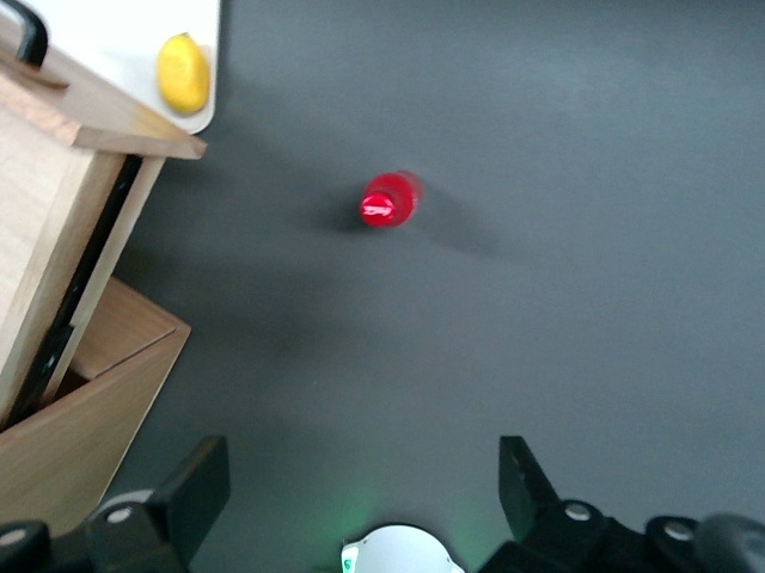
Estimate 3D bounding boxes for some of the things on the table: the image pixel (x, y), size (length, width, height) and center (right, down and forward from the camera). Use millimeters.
1. red bottle: [390, 199], [46, 40, 190], [17, -95, 461] mm

